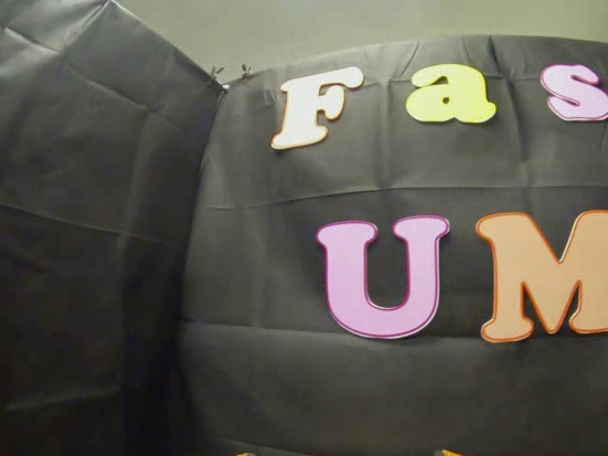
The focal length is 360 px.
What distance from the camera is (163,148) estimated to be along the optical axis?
3.102 ft

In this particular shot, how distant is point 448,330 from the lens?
634 mm

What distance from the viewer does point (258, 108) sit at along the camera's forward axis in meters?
1.158

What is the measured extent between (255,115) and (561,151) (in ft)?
3.060

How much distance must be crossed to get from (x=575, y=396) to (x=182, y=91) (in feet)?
4.656

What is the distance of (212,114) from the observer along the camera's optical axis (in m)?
1.210

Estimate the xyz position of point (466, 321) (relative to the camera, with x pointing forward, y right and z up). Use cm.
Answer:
(62.3, 32.6, -20.7)

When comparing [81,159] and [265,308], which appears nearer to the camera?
[81,159]

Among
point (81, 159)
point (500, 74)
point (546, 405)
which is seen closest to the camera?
point (546, 405)

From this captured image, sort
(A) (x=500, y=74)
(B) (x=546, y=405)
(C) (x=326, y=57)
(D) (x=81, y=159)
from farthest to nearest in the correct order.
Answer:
(C) (x=326, y=57) → (A) (x=500, y=74) → (D) (x=81, y=159) → (B) (x=546, y=405)

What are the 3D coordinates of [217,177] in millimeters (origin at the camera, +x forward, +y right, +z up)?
(1108, -280, 193)

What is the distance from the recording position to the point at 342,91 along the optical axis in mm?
1012

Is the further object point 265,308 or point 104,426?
point 265,308

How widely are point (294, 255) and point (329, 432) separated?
491mm

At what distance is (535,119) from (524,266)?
423mm

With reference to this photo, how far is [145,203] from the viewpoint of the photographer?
0.858m

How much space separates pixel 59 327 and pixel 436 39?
132.6 centimetres

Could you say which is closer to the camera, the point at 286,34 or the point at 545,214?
the point at 545,214

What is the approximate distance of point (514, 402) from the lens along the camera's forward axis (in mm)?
523

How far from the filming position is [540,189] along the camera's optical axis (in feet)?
2.059

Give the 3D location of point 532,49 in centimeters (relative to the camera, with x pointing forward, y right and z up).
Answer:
(72.5, 60.7, 63.3)

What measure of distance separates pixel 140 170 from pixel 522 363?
1031mm

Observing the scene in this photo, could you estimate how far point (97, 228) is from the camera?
0.690 metres
